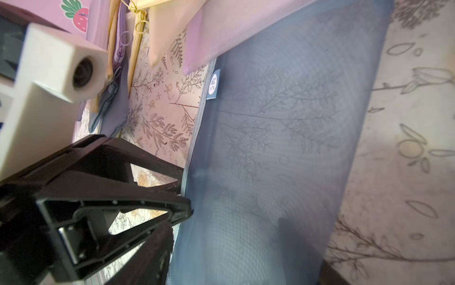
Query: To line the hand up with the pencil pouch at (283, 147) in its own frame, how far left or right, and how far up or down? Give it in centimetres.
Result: right 3.8 cm, up 3.7 cm
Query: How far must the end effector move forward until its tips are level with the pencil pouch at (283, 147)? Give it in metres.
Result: about 0.030 m
